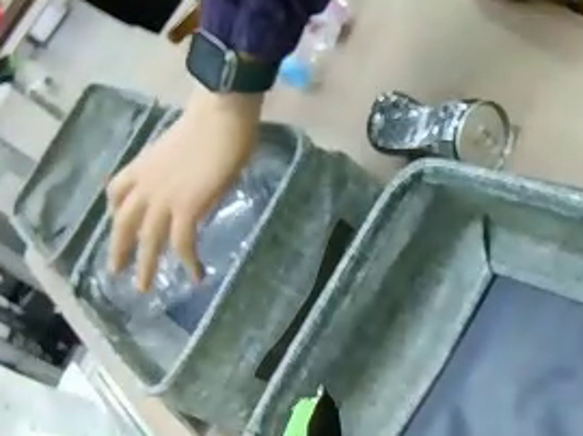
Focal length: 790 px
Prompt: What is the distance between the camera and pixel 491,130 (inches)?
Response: Roughly 20.3 inches from the viewpoint.

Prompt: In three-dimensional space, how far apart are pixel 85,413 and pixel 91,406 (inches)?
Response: They're about 0.5 inches apart.

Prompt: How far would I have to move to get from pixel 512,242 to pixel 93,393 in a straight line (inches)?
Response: About 29.8 inches.

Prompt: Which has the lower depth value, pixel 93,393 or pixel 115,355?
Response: Pixel 115,355, it seems.

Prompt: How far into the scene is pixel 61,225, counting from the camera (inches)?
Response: It's 41.1 inches away.

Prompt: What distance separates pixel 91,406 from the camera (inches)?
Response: It's about 41.2 inches away.

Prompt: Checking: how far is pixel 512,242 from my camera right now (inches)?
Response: Somewhere near 18.6 inches.

